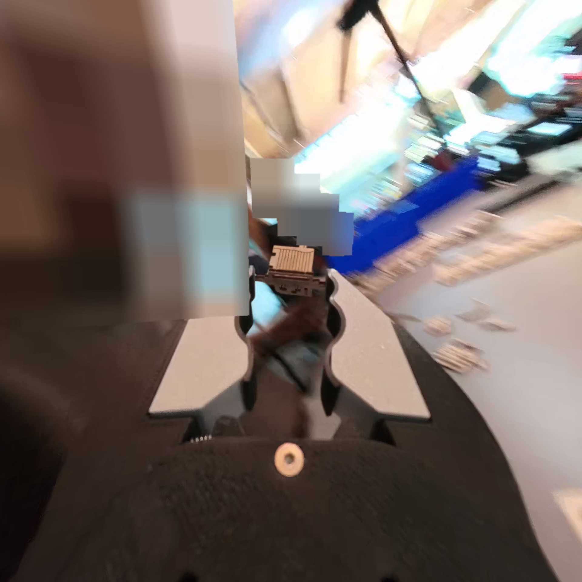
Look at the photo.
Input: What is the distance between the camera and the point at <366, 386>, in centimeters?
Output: 6.9cm, roughly.
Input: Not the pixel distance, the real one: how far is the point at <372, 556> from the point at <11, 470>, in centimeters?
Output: That's roughly 23.6cm.
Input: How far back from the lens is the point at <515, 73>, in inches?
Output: About 127.6in.
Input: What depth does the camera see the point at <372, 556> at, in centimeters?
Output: Close to 3.9cm.
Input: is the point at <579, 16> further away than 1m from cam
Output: Yes
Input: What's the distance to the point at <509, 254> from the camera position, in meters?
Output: 0.339m or so.
